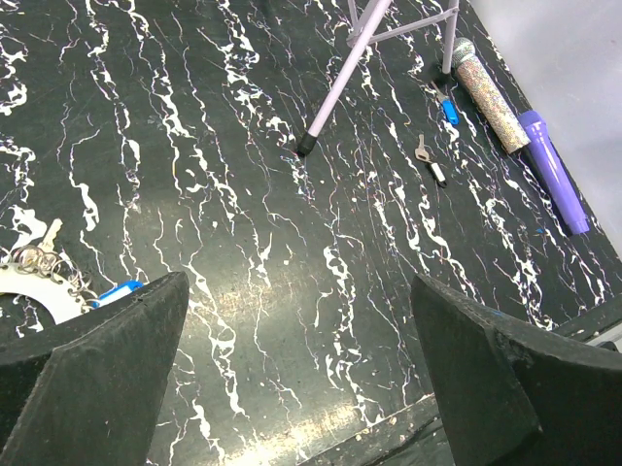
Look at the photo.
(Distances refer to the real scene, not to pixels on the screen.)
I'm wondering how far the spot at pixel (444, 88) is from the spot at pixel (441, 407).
around 26.6 inches
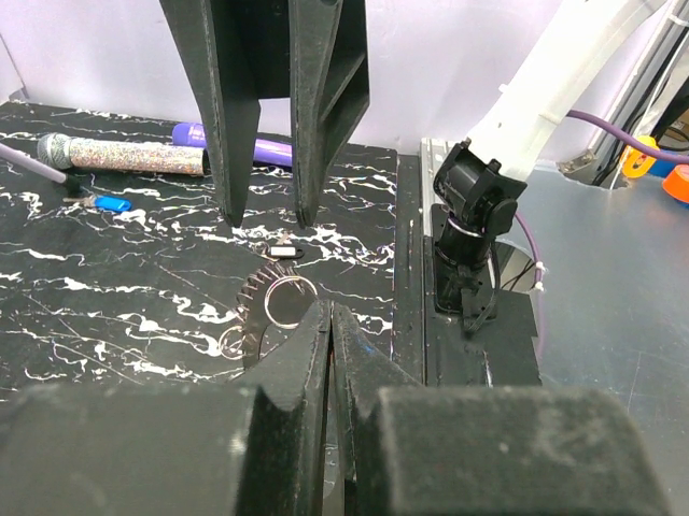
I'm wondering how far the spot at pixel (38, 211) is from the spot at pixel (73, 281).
around 5.9 inches
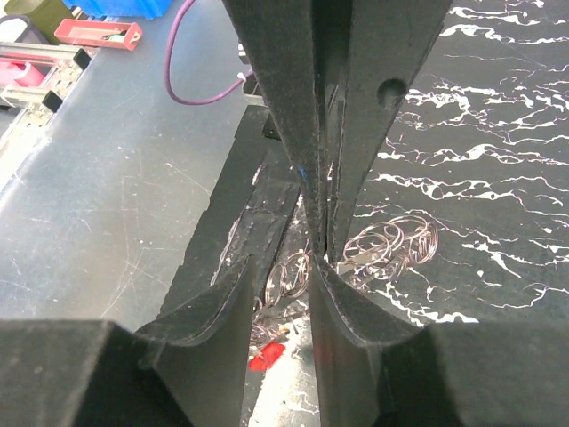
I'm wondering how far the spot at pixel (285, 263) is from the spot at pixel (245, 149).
around 7.3 inches
